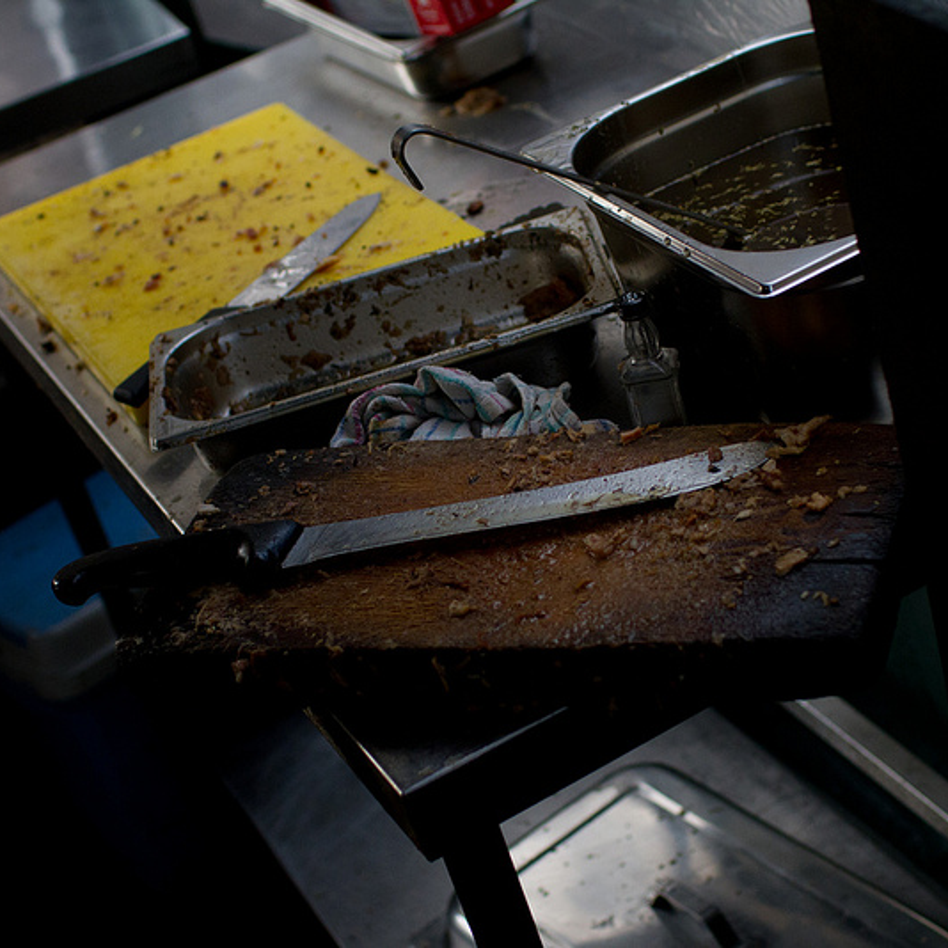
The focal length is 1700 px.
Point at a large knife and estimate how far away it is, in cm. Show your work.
Pixel: (384, 531)
Endpoints: (54, 584), (762, 462)
Span in pixels = sqrt((762 - 54)^2 + (584 - 462)^2) = 718 px
True span ≈ 41.2 cm
Depth = focal length * true span / span in pixels = 1700 * 41.2 / 718 = 97.5 cm
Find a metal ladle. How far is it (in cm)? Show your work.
Pixel: (558, 173)
Endpoints: (395, 134), (746, 233)
Span in pixels = sqrt((746 - 395)^2 + (233 - 134)^2) = 365 px
True span ≈ 24.3 cm
Depth = focal length * true span / span in pixels = 1700 * 24.3 / 365 = 113.2 cm
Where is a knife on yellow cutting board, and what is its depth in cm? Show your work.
Pixel: (272, 281)
Endpoints: (116, 398), (379, 199)
Span in pixels = sqrt((379 - 116)^2 + (398 - 199)^2) = 330 px
True span ≈ 26.6 cm
Depth = focal length * true span / span in pixels = 1700 * 26.6 / 330 = 137.0 cm
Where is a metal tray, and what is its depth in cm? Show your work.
Pixel: (379, 329)
Endpoints: (151, 400), (606, 258)
Span in pixels = sqrt((606 - 151)^2 + (400 - 258)^2) = 477 px
True span ≈ 34.0 cm
Depth = focal length * true span / span in pixels = 1700 * 34.0 / 477 = 121.2 cm
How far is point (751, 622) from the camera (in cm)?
86.3
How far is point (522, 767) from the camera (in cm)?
90.6
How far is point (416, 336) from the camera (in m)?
1.218
